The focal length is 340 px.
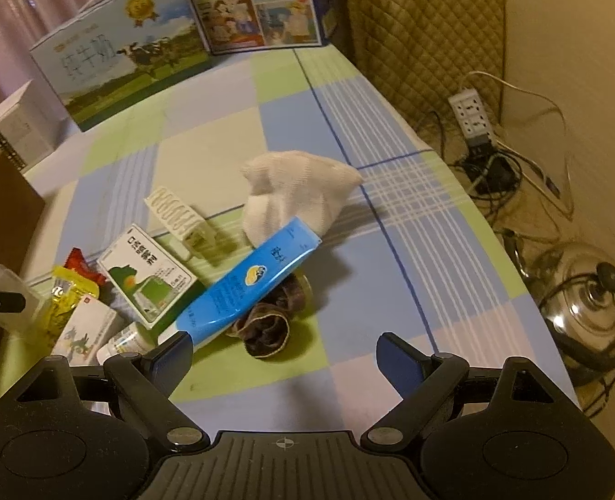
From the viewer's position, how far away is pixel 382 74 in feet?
2.038

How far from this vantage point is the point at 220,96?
0.458 m

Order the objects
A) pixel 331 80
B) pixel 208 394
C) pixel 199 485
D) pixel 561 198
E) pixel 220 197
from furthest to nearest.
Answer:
pixel 561 198
pixel 331 80
pixel 220 197
pixel 208 394
pixel 199 485

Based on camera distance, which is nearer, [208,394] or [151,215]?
[208,394]

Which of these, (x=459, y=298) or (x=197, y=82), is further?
(x=197, y=82)

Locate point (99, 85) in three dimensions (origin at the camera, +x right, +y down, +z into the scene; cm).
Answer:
(-35.1, -28.6, 45.7)

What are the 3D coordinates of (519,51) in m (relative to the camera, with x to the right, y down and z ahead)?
(0.495, -0.451, 0.574)

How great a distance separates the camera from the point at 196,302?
0.244 meters

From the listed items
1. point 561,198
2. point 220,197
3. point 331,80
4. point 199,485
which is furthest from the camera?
point 561,198

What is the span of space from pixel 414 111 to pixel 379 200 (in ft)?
1.697

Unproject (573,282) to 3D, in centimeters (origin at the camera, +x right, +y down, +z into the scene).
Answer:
(36.1, 4.1, 35.9)

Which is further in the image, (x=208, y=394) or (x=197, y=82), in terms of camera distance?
(x=197, y=82)

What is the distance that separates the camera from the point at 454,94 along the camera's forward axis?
0.686 m

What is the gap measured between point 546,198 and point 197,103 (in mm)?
704

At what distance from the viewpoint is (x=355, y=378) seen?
0.223 metres

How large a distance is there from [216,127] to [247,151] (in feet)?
0.262

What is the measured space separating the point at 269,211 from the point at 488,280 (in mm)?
180

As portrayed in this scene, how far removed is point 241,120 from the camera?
16.26 inches

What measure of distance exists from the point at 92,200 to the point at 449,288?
432mm

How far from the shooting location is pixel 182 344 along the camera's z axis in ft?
0.369

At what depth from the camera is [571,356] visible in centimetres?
34.1

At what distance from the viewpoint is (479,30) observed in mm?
570

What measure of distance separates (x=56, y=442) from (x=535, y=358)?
0.888 feet
